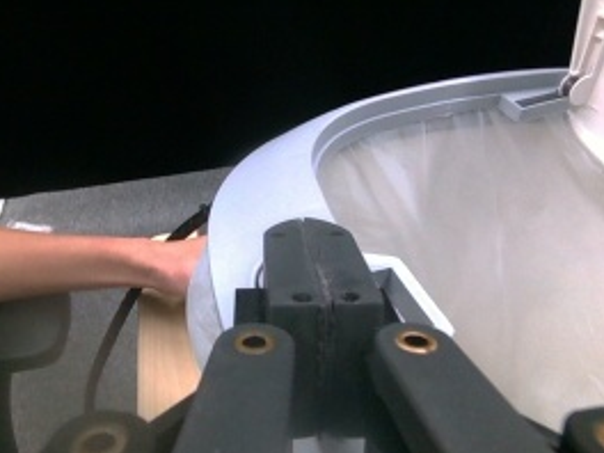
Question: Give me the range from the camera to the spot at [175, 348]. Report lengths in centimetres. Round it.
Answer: about 40 cm

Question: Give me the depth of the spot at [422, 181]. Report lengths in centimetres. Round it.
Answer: about 23 cm

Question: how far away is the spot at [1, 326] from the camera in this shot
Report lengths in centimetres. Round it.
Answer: about 36 cm

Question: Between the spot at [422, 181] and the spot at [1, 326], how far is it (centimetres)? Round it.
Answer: about 33 cm

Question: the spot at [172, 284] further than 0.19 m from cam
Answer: yes

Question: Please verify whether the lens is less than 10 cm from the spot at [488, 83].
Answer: no

